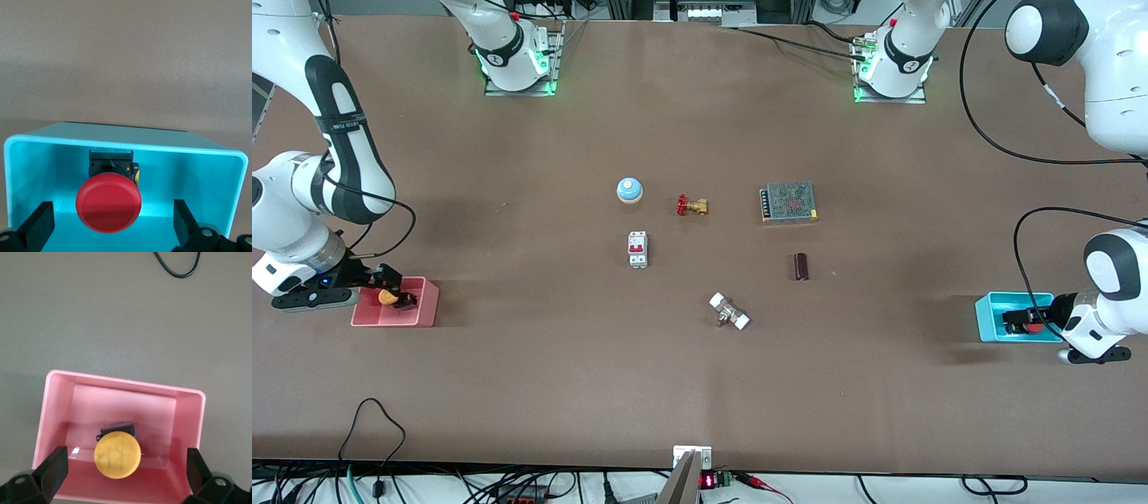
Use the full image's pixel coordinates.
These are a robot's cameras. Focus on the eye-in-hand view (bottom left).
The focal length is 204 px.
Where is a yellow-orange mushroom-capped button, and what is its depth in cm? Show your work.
Location: (117, 455)
Opposite edges: (114, 479), (120, 431)
Size in the image = sqrt((120 - 114)^2 + (479 - 431)^2) = 48 px
Real size ≈ 3.8 cm
Distance from the camera = focal length * real size / size in the image = 204 * 3.8 / 48 = 16.1 cm
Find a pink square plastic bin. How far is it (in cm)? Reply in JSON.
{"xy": [188, 415], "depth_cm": 21.6}
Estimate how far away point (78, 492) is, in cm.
18.4
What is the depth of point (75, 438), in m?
0.243
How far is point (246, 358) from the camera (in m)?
0.269
